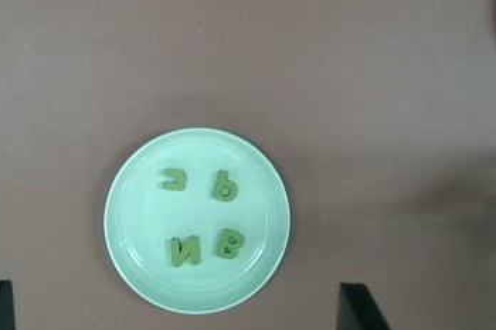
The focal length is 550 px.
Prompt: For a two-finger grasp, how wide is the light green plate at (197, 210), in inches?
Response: Probably around 7.8 in.

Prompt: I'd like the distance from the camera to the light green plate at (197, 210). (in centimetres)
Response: The light green plate at (197, 210) sits about 61.1 cm away.

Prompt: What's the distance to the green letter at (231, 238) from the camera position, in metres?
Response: It's about 0.607 m away.

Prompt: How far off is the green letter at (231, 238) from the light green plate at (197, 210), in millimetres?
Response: It comes to 49 mm.

